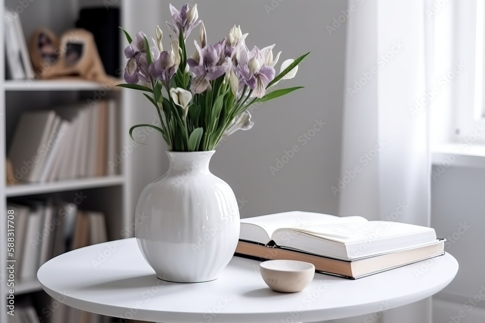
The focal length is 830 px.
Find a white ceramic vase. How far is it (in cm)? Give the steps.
Pixel: (188, 221)
Endpoints: (186, 282), (189, 153)
Size in pixels = √((189 − 186)² + (282 − 153)²) = 129 px
True size ≈ 21.1 cm
Depth = focal length × true size ÷ size in pixels = 830 × 21.1 ÷ 129 = 135.8 cm
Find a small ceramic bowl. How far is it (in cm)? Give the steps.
Pixel: (287, 274)
Endpoints: (261, 273), (313, 276)
Size in pixels = √((313 − 261)² + (276 − 273)²) = 52 px
True size ≈ 8.3 cm
Depth = focal length × true size ÷ size in pixels = 830 × 8.3 ÷ 52 = 132.5 cm
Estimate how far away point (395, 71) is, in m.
1.86
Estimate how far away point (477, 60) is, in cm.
194.5
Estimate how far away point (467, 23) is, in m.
1.95
